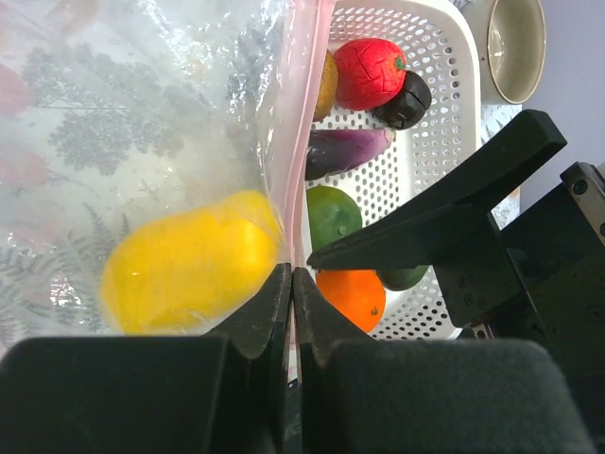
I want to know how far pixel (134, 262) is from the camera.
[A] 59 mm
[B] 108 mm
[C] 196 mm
C
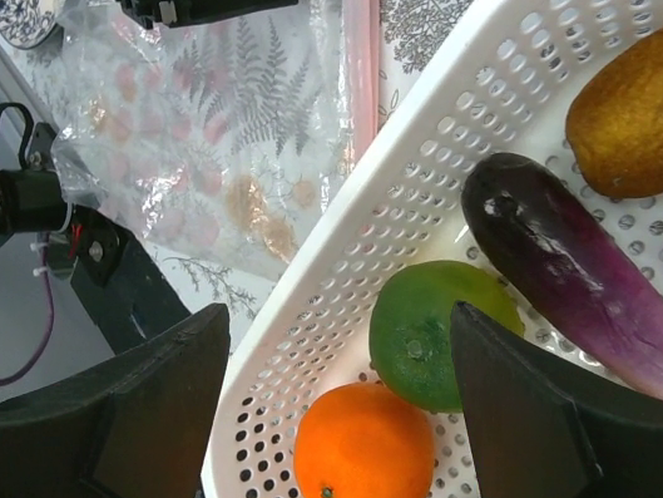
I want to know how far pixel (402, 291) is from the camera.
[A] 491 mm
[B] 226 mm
B
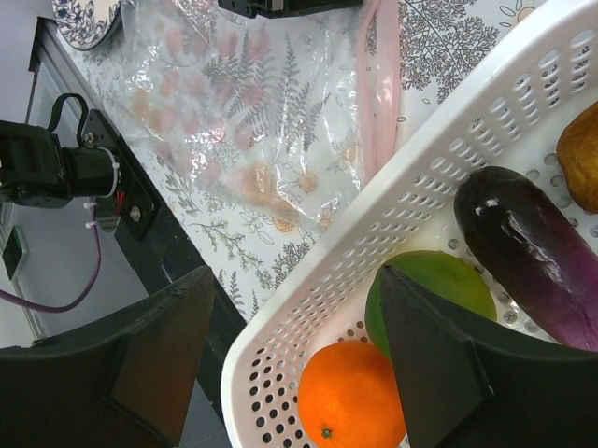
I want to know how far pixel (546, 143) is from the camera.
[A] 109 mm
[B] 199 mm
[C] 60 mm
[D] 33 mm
B
